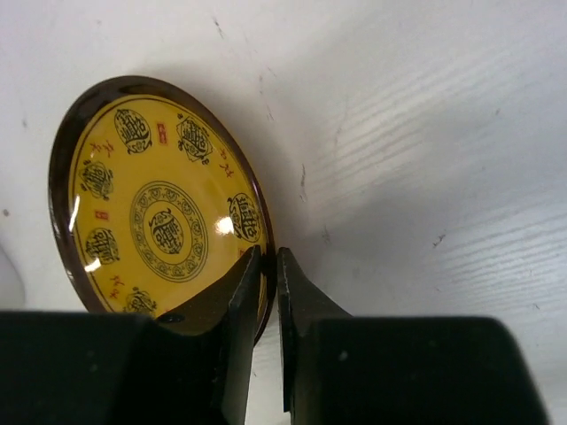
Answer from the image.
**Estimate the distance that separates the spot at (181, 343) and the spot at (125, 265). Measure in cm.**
About 18 cm.

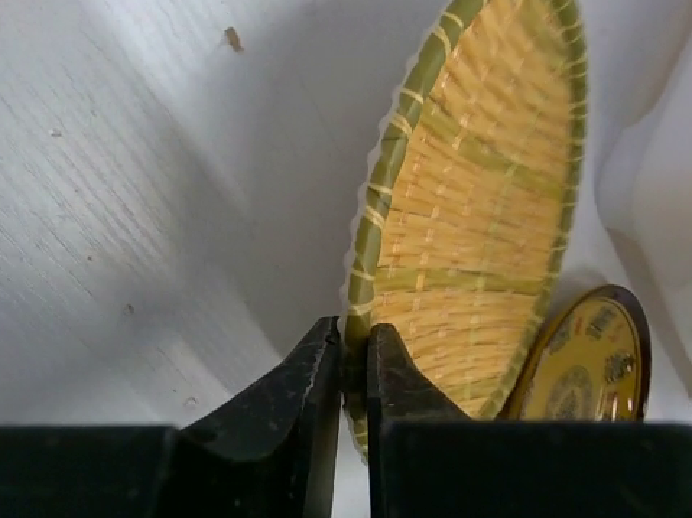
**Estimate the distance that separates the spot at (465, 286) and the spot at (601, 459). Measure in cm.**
About 18 cm.

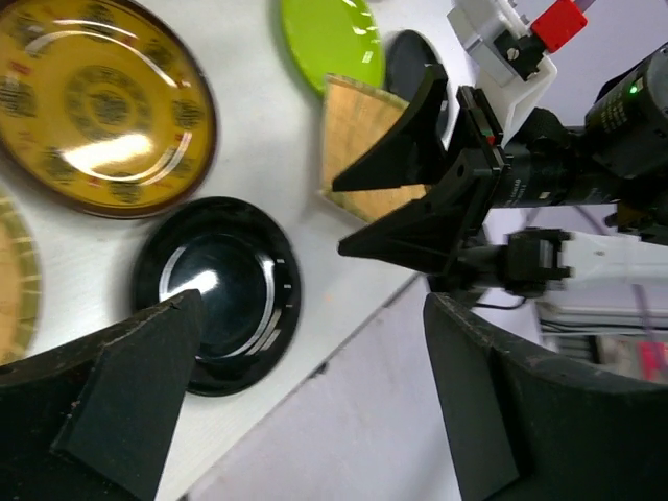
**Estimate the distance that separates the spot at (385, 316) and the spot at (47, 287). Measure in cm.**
About 34 cm.

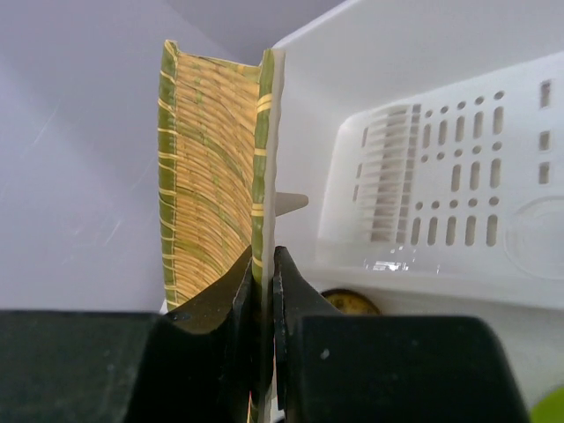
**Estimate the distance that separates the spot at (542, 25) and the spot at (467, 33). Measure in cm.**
About 6 cm.

